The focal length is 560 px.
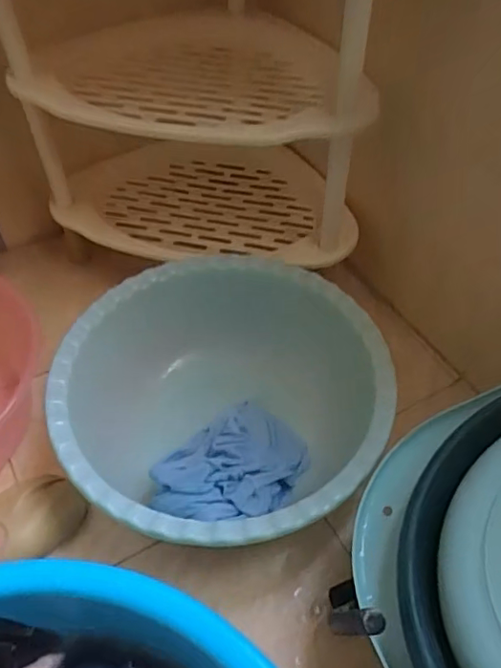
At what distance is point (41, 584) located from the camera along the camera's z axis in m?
0.433

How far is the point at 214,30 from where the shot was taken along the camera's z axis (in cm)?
83.1

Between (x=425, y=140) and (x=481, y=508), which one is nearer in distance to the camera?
(x=481, y=508)

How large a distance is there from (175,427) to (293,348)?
0.186 metres

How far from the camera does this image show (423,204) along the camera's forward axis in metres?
0.773

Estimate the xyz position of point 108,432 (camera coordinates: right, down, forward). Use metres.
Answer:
(-0.174, 0.121, 0.686)

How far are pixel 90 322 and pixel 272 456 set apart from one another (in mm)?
269

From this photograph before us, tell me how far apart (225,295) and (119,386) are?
17.9 centimetres

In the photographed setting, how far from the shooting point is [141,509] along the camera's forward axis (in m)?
0.528

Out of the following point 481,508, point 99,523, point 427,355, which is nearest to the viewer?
point 481,508

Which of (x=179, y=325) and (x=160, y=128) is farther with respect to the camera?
(x=179, y=325)

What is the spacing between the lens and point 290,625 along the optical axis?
568 mm

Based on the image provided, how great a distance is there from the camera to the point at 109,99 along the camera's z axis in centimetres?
72.3

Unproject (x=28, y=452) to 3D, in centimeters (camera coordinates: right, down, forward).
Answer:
(-29.1, 15.5, 73.2)

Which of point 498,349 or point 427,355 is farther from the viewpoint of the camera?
point 427,355

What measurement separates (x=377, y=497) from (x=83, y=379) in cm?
36.7

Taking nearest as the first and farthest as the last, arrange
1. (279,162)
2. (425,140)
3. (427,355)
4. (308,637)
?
(308,637), (425,140), (427,355), (279,162)

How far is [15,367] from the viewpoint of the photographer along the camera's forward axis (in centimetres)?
79.0

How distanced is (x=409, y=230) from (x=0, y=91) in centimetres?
57.9

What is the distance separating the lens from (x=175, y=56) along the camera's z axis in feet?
2.580

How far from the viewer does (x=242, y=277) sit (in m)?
0.733

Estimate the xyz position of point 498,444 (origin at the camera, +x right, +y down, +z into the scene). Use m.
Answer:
(0.203, 0.091, 0.454)

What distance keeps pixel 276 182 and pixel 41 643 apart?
0.735 metres
